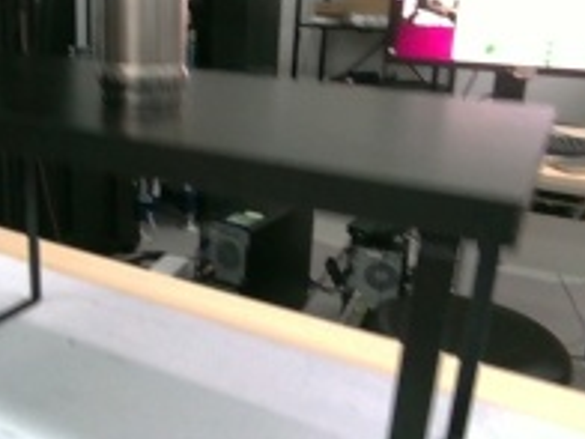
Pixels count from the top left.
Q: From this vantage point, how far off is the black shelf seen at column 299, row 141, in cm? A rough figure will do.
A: 23 cm
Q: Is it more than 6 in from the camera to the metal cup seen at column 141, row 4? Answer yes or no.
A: Yes
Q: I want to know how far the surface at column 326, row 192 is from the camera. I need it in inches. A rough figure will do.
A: 8 in
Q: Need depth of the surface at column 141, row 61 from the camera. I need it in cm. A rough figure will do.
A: 28 cm
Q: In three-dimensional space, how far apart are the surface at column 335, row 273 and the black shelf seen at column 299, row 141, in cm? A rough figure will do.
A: 157 cm
